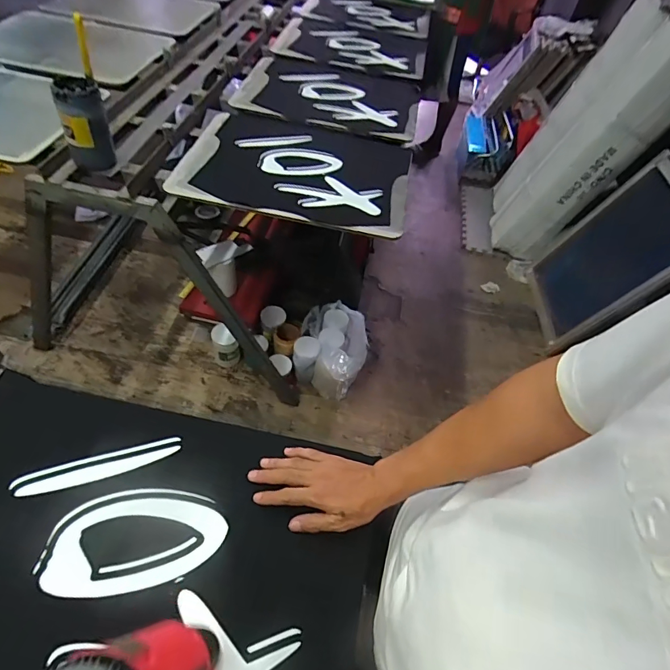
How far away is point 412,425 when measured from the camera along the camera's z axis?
1451 millimetres

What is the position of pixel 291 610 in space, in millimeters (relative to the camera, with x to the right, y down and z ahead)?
(-55, 346, 519)

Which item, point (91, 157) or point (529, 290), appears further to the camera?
point (529, 290)

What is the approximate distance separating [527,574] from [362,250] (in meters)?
1.699

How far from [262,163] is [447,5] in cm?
169.4

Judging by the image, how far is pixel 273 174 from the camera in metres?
1.059

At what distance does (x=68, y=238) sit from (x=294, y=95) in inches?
50.73

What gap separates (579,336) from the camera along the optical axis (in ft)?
5.274

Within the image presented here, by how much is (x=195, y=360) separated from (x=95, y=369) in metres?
0.340

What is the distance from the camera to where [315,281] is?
1.836 m

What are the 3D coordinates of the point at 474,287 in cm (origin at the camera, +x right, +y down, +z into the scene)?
(65.0, -21.8, 197.8)

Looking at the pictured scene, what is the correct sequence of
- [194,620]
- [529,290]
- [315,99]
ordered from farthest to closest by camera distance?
1. [529,290]
2. [315,99]
3. [194,620]

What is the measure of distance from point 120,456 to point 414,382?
3.811ft

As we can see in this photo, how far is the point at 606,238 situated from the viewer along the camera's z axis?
1.634 meters

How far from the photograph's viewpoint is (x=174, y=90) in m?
1.330

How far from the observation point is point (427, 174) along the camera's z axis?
246.1cm

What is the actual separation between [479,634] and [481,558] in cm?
5.0

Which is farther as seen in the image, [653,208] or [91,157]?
[653,208]

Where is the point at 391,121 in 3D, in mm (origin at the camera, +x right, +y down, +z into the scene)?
(174, -651, 1311)

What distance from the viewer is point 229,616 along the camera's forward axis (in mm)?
487

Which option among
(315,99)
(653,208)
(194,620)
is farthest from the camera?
(653,208)

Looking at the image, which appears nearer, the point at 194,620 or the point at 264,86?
the point at 194,620

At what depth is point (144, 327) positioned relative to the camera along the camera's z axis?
1.653 meters
